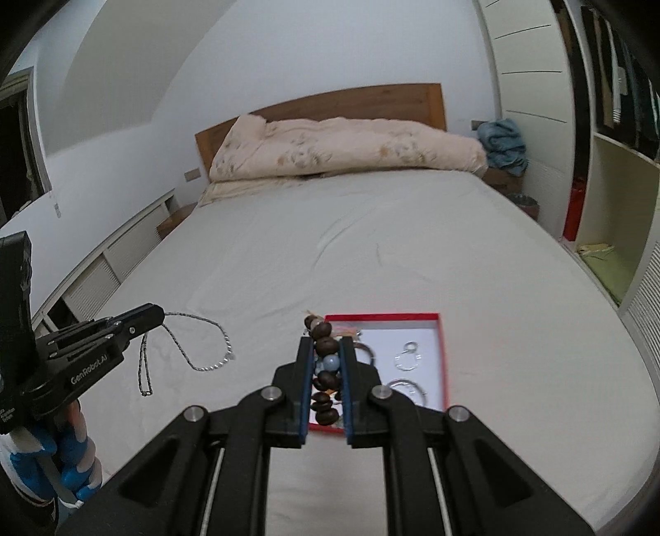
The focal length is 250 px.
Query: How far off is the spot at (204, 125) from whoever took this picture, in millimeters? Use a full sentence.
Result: From where the picture was taken, the spot at (204, 125) is about 1533 millimeters away.
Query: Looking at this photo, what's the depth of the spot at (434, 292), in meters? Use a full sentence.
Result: In this image, the depth of the spot at (434, 292) is roughly 0.49 meters.
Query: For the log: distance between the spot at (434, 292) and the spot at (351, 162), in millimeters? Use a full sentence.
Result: The straight-line distance between the spot at (434, 292) and the spot at (351, 162) is 973 millimeters.
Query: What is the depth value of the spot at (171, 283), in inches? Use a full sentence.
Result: In camera coordinates, the spot at (171, 283) has a depth of 30 inches.
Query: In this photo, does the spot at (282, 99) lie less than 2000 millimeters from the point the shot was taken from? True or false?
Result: true
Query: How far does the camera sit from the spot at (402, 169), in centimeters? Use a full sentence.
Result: The camera is separated from the spot at (402, 169) by 123 centimeters.
